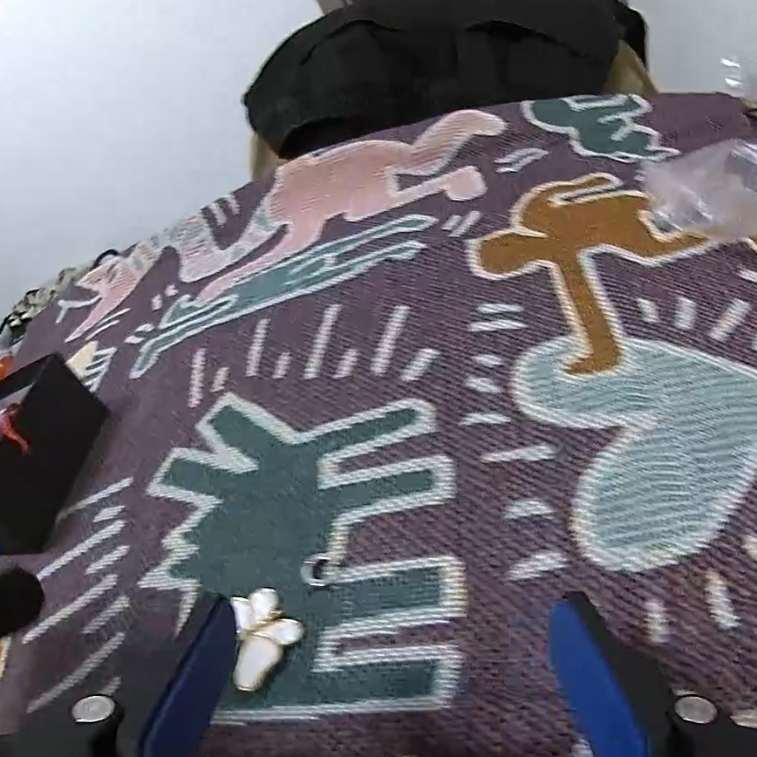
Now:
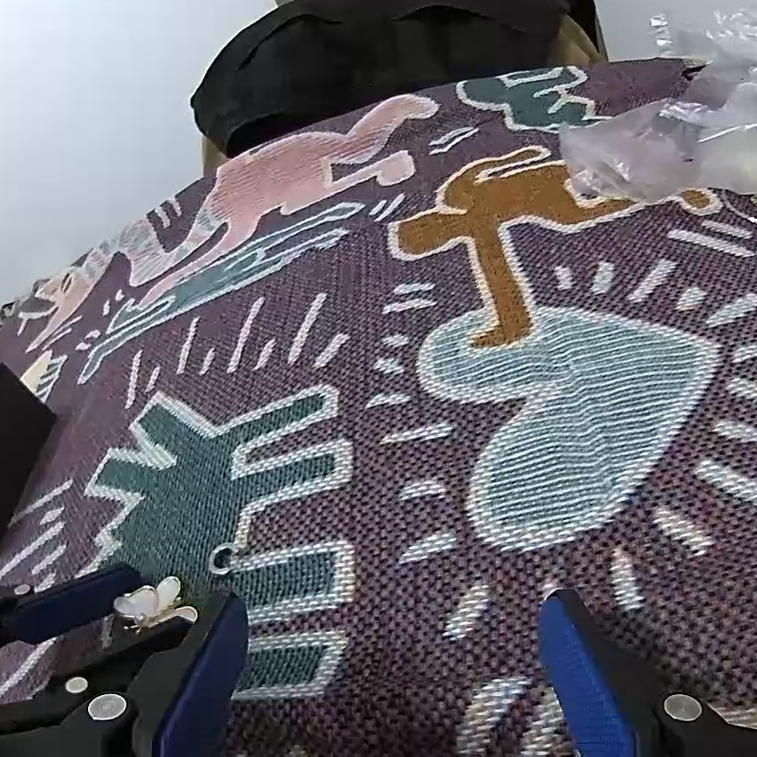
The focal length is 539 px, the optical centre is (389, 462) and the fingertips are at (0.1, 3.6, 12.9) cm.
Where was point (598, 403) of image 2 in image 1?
[690, 435]
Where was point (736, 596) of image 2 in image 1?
out of view
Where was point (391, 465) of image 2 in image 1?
[495, 484]
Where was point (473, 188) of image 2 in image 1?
[550, 212]
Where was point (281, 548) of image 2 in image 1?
[383, 562]
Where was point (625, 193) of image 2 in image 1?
[701, 230]
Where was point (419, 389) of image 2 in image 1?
[517, 410]
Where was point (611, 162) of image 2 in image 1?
[695, 202]
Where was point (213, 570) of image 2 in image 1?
[308, 581]
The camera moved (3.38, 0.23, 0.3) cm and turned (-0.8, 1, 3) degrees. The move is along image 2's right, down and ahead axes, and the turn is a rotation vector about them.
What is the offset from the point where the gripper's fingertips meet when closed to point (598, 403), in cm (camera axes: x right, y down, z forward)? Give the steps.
In image 1: (690, 435)
Lens distortion: too large to triangulate
Depth by eye ≈ 16.7 cm
Right of the camera ≈ 6.9 cm
Down from the camera ≈ -1.9 cm
Offset = (right, down, depth) - fingertips = (6.9, -1.9, 16.7) - (0.1, 3.6, 12.9) = (6.8, -5.5, 3.8) cm
Between the fingers? no
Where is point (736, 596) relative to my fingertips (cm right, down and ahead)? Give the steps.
In image 1: out of view, so can't triangulate
Depth by eye ≈ 11.2 cm
Right of the camera ≈ 8.7 cm
Down from the camera ≈ 3.4 cm
Offset = (right, down, depth) - fingertips = (8.7, 3.4, 11.2) - (0.1, 3.6, 12.9) = (8.6, -0.2, -1.7) cm
Between the fingers? no
